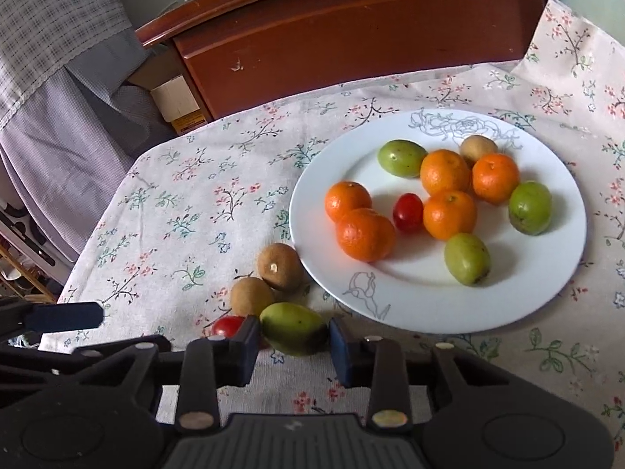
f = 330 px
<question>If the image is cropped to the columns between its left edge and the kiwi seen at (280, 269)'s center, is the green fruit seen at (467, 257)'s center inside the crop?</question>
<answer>No</answer>
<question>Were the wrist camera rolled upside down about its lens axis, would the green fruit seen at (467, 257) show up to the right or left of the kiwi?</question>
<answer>Left</answer>
